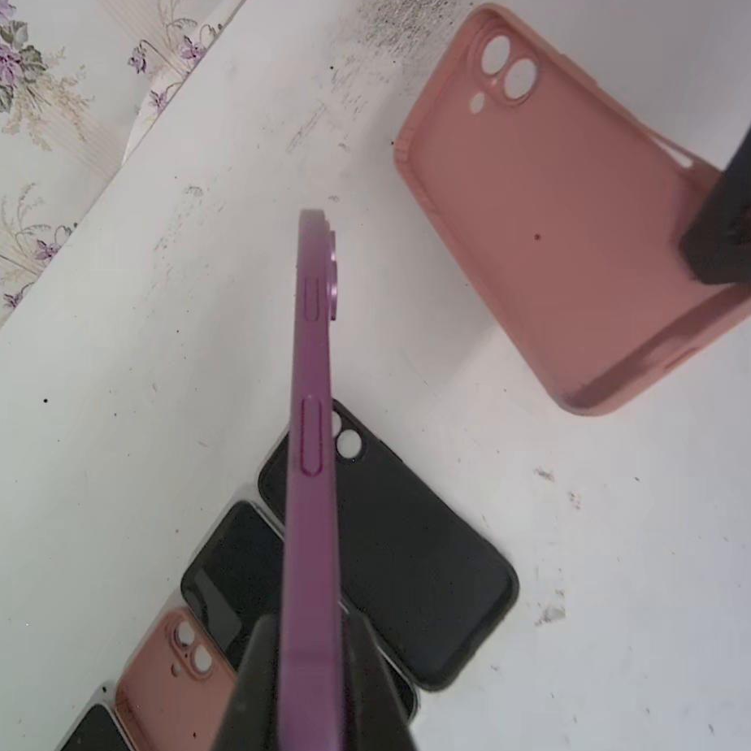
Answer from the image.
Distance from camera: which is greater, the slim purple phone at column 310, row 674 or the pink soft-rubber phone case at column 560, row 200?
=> pink soft-rubber phone case
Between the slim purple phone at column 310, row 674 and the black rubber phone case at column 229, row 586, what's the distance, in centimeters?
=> 28.5
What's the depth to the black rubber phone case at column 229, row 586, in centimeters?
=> 33.3
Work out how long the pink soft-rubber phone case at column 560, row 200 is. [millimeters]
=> 146
